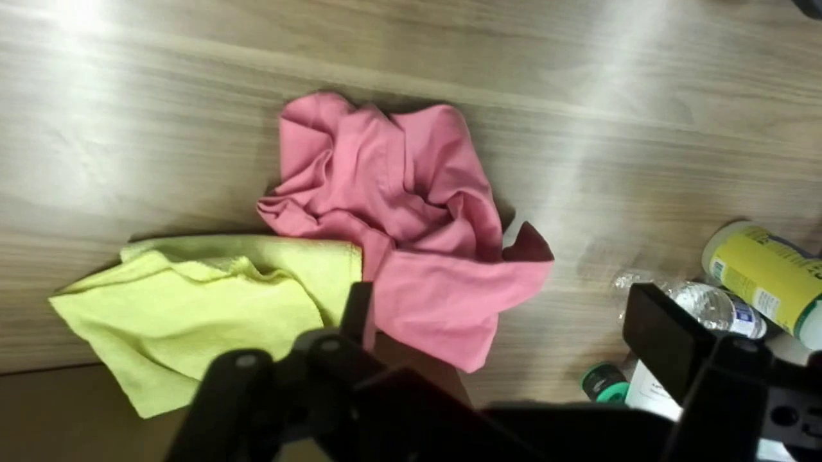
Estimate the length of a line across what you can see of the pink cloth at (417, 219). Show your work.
Physical size ≈ 20.6 cm
Edge pixels: (292, 102), (511, 307)
Size in the image = √((511 − 292)² + (307 − 102)²) = 300 px
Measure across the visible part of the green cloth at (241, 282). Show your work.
Physical size ≈ 17.4 cm
Edge pixels: (97, 354), (328, 240)
Size in the image = √((328 − 97)² + (354 − 240)²) = 258 px
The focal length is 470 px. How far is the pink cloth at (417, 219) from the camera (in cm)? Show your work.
Depth = focal length × physical size / size in the image = 470 × 20.6 / 300 = 32.3 cm
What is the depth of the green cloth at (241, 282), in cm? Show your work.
Depth = focal length × physical size / size in the image = 470 × 17.4 / 258 = 31.7 cm
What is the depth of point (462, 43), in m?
0.316
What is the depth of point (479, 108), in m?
0.343
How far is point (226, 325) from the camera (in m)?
0.340
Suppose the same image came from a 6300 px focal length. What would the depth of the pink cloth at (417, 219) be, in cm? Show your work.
Depth = focal length × physical size / size in the image = 6300 × 20.6 / 300 = 432.6 cm
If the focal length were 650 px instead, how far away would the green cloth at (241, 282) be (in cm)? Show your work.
Depth = focal length × physical size / size in the image = 650 × 17.4 / 258 = 43.8 cm
